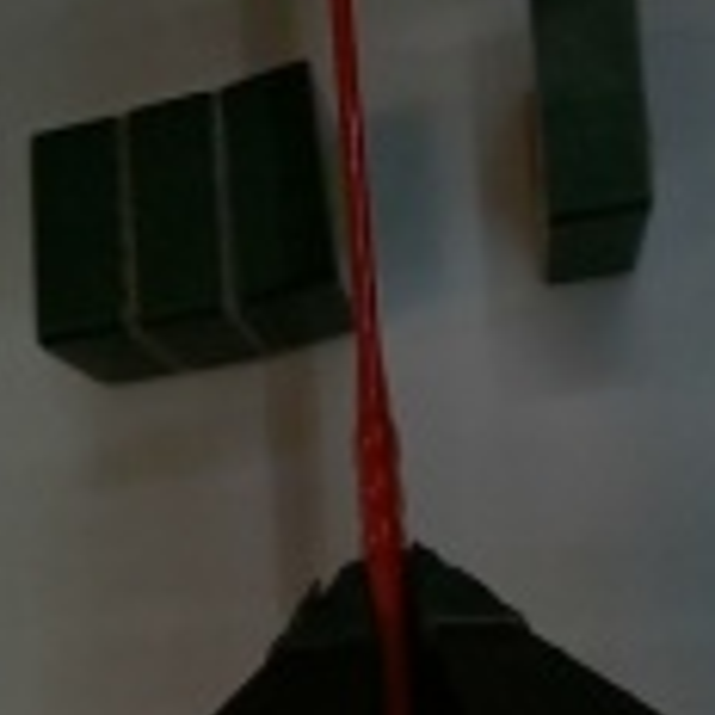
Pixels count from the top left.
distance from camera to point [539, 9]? Measured from the camera, point [539, 9] is 19.9 cm away.
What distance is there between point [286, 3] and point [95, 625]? The direct distance between point [286, 3] and point [95, 625] works out to 12.7 cm.
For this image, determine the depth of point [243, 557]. The estimated depth of point [243, 557] from the camera is 23.0 cm.
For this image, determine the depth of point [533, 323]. The depth of point [533, 323] is 22.6 cm.
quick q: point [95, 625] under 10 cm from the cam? no
